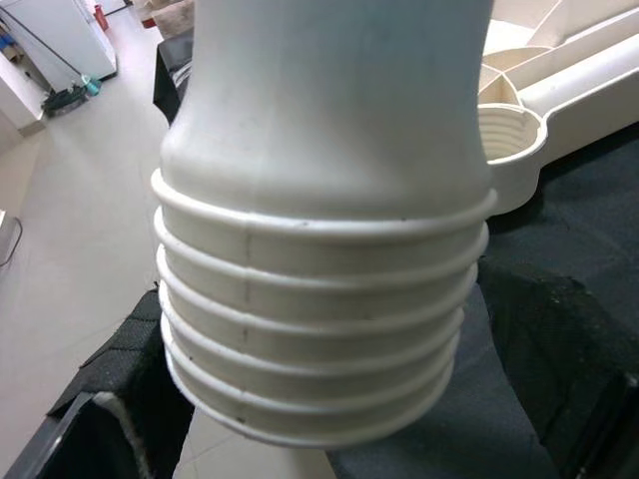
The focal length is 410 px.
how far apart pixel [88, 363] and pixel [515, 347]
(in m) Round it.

0.08 metres

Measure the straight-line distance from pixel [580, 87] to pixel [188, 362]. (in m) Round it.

Best guess: 0.28 metres.

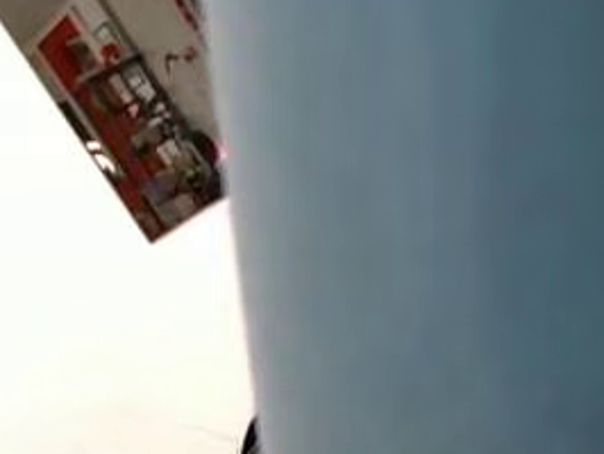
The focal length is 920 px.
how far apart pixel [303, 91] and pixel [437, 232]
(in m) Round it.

0.01 metres

